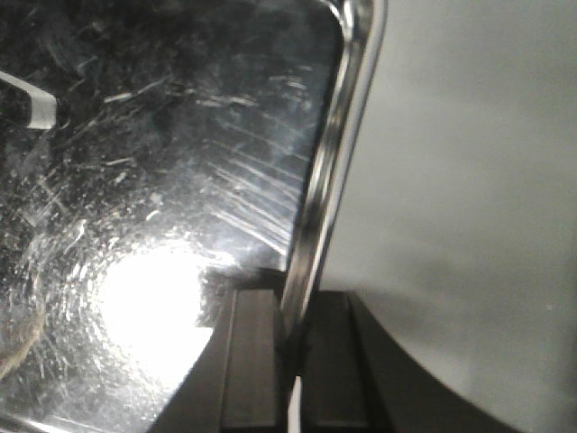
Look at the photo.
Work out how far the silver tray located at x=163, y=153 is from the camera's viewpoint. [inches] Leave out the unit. 5.3
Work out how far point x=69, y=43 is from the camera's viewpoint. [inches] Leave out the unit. 5.3
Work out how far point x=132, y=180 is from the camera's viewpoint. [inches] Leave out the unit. 5.3
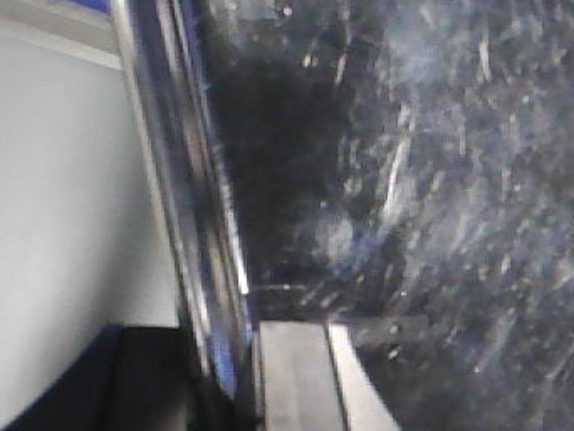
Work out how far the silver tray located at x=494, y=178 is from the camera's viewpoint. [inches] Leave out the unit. 6.5
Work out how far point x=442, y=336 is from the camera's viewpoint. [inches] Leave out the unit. 6.4
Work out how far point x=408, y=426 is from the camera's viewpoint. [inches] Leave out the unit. 6.3
